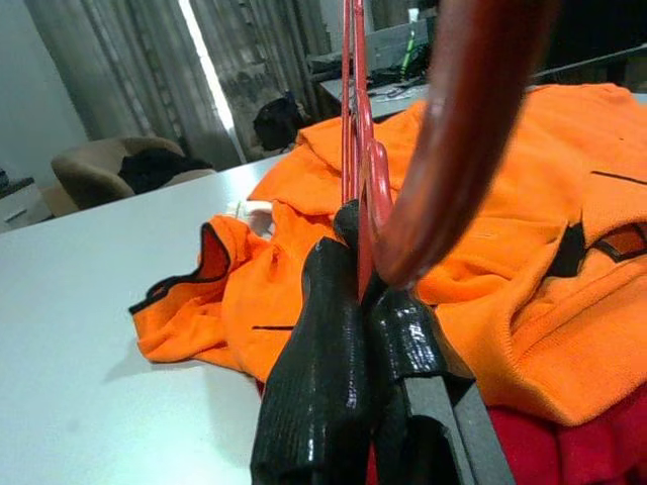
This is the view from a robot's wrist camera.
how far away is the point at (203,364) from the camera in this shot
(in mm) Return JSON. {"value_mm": 272}
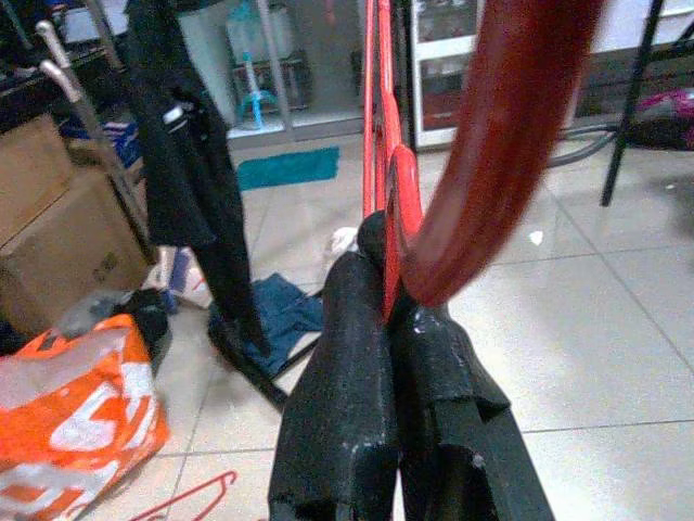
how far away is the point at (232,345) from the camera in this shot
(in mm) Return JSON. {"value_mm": 1040}
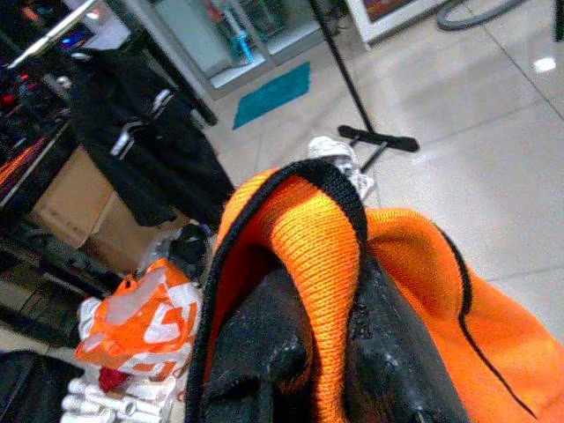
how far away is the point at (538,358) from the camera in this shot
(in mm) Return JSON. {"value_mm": 132}
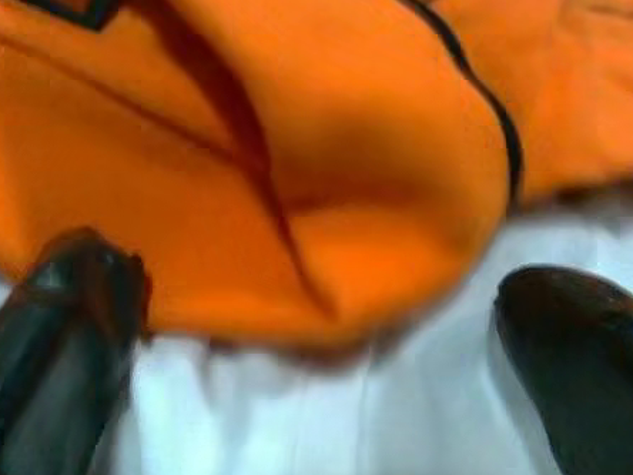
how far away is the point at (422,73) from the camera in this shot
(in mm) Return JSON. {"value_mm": 100}
